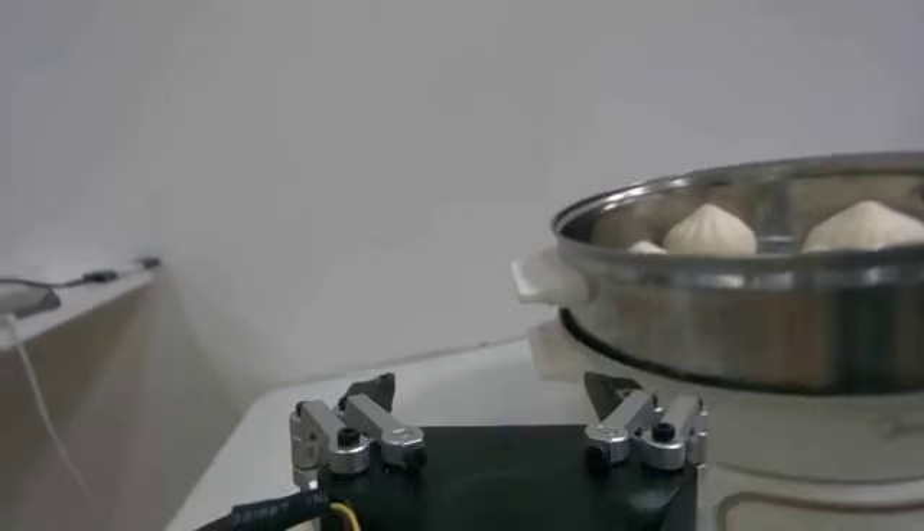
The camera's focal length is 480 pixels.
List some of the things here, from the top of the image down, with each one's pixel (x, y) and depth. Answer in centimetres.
white steamed bun: [866, 224], 32.3 cm
white steamed bun: [712, 230], 39.5 cm
black cable: [149, 263], 62.8 cm
gray device: [19, 300], 47.9 cm
metal steamer pot: [786, 319], 22.2 cm
white electric cooker: [807, 368], 22.6 cm

